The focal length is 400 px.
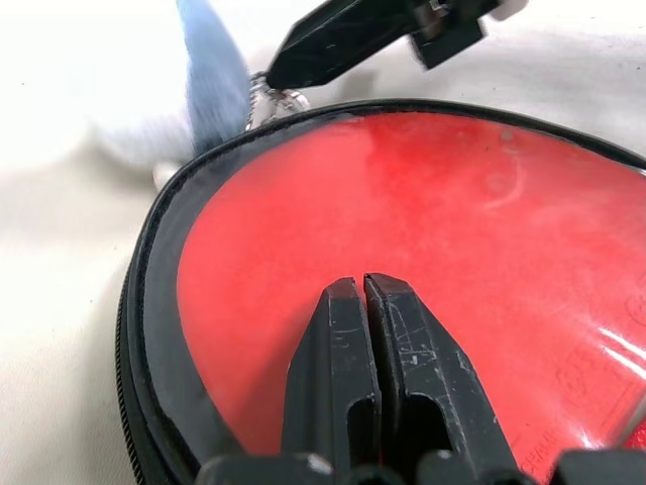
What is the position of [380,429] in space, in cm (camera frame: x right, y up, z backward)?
(0.9, -2.9, -6.2)

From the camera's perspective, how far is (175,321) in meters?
0.103

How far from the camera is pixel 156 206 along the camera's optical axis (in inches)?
5.08

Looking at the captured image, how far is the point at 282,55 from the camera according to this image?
0.159 m

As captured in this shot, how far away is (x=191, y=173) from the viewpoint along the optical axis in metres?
0.143

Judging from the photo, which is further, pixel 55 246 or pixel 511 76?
pixel 511 76

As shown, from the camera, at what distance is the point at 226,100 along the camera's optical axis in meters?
0.166

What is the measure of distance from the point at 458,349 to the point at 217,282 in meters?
0.070

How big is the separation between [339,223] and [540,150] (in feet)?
0.297

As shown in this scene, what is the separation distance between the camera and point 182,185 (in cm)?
13.9

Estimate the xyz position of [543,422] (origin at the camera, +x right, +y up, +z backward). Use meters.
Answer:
(0.049, -0.040, -0.089)

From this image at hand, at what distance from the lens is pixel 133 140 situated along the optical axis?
0.527 ft

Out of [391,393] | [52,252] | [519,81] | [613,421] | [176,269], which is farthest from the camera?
[519,81]

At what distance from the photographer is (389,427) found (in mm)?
63

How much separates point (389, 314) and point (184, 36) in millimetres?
138

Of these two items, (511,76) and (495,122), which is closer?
(495,122)

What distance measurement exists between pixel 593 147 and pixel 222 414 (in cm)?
16.7

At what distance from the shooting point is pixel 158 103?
0.504 ft

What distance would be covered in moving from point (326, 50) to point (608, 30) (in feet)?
0.693

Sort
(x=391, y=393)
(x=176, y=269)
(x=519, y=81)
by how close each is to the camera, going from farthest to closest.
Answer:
(x=519, y=81), (x=176, y=269), (x=391, y=393)

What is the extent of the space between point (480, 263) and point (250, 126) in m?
0.116

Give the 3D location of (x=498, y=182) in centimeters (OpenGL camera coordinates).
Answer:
(6.3, 2.3, -14.3)
